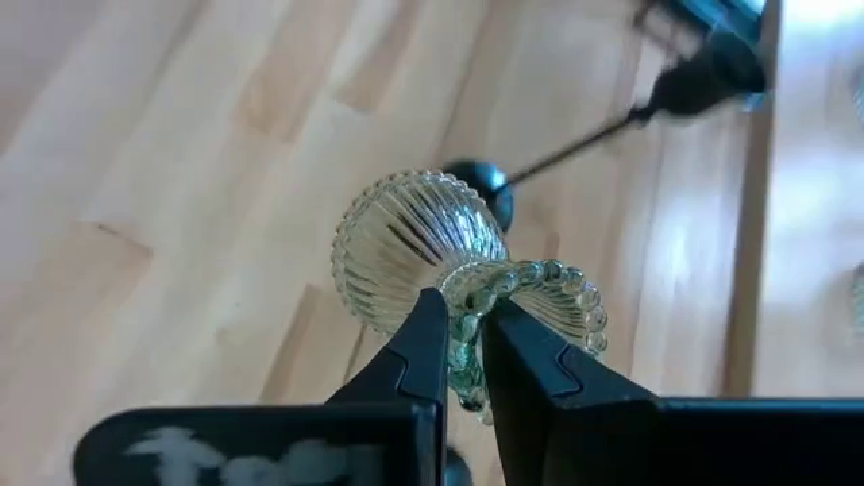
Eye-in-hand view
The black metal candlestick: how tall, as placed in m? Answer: 0.202
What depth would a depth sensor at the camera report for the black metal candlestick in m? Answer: 0.157
